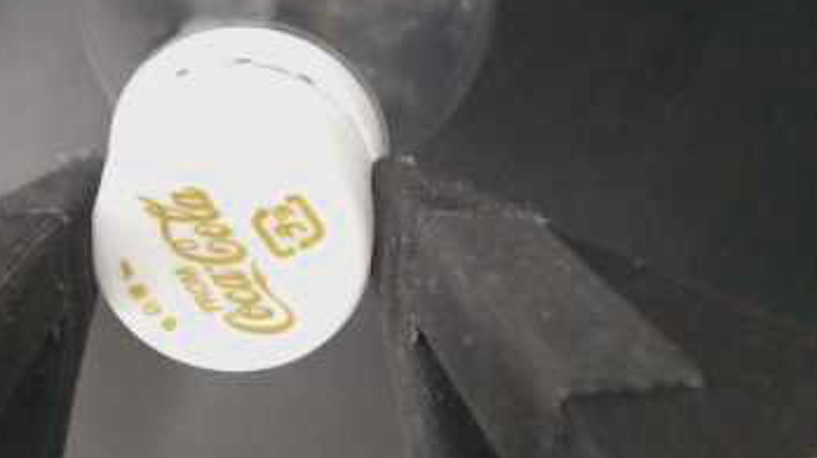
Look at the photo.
In the real world, how wide is the white bottle cap near (238, 221)? Answer in a sentence.
From the image, the width of the white bottle cap near (238, 221) is estimated at 2.8 centimeters.
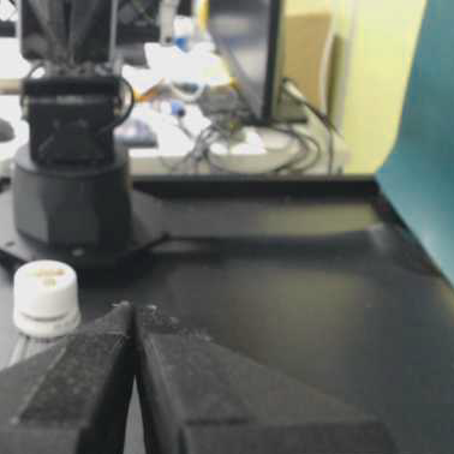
In the real world, how wide is the cap near (45, 296)? Answer in a sentence.
From the image, the width of the cap near (45, 296) is estimated at 3.2 centimeters.
